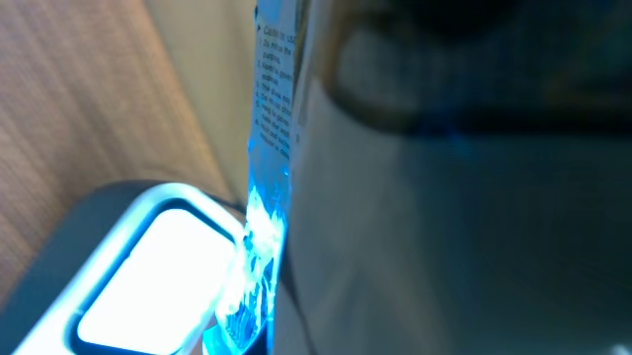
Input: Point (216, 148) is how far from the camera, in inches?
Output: 13 in
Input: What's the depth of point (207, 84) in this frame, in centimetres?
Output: 29 cm
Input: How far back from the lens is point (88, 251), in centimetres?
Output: 15 cm
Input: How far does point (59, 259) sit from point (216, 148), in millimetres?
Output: 183 mm
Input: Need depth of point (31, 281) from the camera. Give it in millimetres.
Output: 164 mm
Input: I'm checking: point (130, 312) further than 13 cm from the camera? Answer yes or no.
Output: yes
